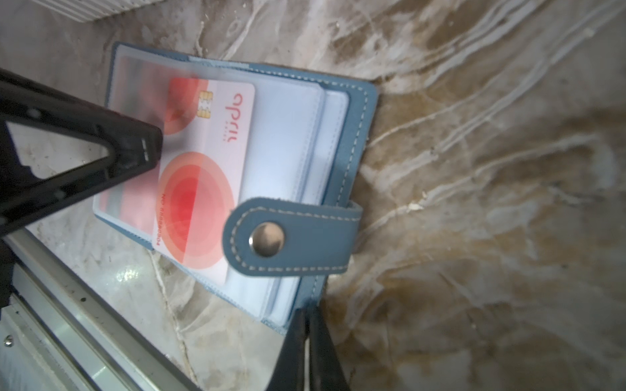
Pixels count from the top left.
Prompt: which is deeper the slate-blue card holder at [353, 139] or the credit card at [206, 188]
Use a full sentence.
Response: When the slate-blue card holder at [353, 139] and the credit card at [206, 188] are compared by camera distance, the farther is the credit card.

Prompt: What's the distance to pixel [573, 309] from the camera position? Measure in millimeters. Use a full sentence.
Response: Pixel [573, 309] sits 69 mm from the camera.

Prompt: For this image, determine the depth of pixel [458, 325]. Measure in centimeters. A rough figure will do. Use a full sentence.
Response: The camera is separated from pixel [458, 325] by 8 cm.

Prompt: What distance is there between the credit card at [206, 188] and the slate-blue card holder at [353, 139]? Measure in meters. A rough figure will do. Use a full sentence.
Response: The distance from the credit card at [206, 188] to the slate-blue card holder at [353, 139] is 0.07 m.

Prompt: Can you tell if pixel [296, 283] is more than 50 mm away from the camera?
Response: yes

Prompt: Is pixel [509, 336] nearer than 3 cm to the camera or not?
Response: no

